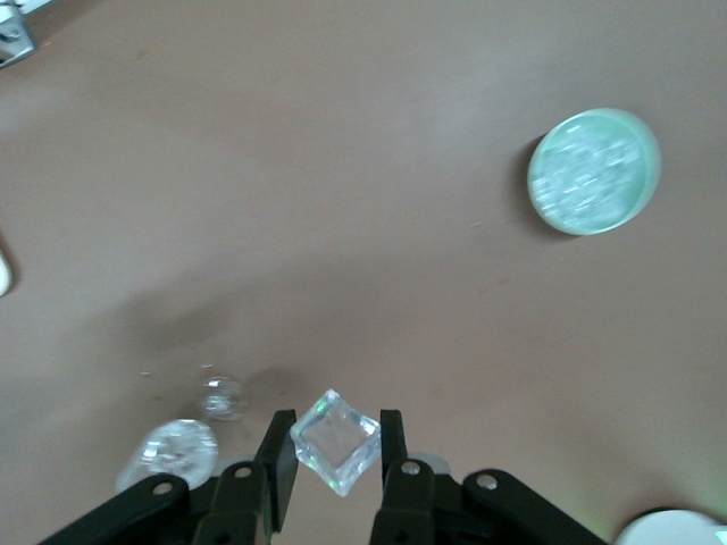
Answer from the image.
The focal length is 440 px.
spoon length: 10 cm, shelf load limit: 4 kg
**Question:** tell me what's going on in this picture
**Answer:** a black gripper is holding a clear cube above a smooth brownish-grey surface with a few other objects scattered around.

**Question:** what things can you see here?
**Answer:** a black two-fingered gripper, a clear cube, a pale green round container, some clear shiny objects and a few partly visible items on a brownish surface.

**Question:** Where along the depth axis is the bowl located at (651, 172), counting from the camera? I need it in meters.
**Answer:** About 0.481 m.

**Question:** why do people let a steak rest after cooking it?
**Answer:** so it keeps more of its juices

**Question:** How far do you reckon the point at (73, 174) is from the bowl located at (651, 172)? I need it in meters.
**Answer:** About 0.700 m.

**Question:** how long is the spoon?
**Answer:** 10 cm

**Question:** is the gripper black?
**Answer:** yes, it's black

